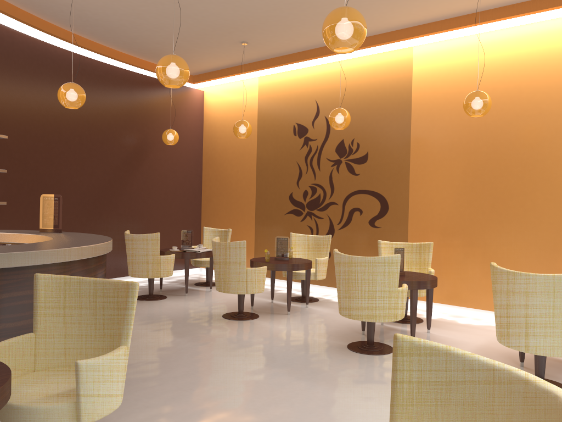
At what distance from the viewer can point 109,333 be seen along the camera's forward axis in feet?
9.46

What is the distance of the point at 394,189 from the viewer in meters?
7.46

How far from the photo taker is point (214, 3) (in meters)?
6.18

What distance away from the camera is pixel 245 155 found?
9436 millimetres

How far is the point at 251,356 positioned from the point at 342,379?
99 cm

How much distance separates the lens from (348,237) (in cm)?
796

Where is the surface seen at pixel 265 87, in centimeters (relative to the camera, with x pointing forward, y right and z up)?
(912, -29, 232)

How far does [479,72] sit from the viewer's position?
21.9 feet

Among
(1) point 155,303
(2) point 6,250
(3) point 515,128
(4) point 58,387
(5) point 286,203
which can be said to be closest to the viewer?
(4) point 58,387

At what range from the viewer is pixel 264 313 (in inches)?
257

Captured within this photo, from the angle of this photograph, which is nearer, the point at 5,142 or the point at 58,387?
the point at 58,387

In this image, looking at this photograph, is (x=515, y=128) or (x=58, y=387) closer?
(x=58, y=387)

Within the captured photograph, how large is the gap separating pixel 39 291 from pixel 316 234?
230 inches

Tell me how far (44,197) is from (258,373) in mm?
3026

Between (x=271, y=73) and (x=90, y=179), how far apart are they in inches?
147

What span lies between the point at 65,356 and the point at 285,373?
1.95m

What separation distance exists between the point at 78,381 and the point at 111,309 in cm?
59

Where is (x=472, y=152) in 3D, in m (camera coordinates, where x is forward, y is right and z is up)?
(6.72, 2.65, 0.81)

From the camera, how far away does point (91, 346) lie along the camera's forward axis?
9.61 ft

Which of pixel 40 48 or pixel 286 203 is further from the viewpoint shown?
pixel 286 203

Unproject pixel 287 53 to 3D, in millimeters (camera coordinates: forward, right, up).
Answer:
(8144, 106, 2640)

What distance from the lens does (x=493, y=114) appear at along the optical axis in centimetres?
655

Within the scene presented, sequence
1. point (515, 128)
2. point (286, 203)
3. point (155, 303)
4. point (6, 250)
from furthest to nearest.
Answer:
1. point (286, 203)
2. point (155, 303)
3. point (515, 128)
4. point (6, 250)
